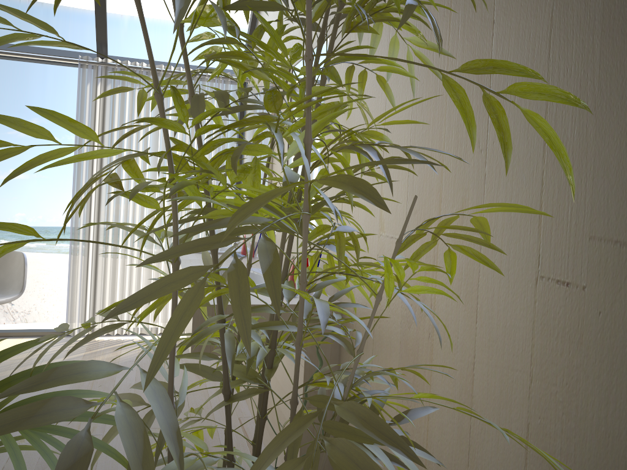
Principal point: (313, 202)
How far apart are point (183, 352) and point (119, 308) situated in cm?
363

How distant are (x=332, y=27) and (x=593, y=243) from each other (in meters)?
1.65

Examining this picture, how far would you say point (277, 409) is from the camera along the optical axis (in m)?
2.28

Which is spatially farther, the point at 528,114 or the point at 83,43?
the point at 83,43

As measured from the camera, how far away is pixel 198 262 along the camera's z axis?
287 centimetres

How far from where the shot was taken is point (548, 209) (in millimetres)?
962

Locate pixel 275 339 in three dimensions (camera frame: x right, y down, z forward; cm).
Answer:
(-5, 20, 79)

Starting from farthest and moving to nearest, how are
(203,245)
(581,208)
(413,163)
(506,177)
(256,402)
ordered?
(256,402) → (506,177) → (581,208) → (203,245) → (413,163)

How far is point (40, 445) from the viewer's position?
2.06ft

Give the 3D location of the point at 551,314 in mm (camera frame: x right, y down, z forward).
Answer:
(413, 194, 941)

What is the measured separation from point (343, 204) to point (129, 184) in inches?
101

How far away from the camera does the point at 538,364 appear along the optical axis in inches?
38.0

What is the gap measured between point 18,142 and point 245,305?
14.6 m

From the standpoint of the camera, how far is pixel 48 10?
13.3 meters

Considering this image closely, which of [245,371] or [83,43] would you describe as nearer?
[245,371]

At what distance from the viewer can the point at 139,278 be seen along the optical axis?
13.6 feet

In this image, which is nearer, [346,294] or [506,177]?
[346,294]

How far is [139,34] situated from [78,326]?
37.7 ft

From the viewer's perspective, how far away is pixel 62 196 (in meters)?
13.5

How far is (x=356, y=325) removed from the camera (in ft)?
6.00

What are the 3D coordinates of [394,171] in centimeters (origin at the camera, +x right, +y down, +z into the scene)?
(24, -9, 159)

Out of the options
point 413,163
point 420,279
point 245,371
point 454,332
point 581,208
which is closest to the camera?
point 413,163

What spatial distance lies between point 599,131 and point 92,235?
3.87m
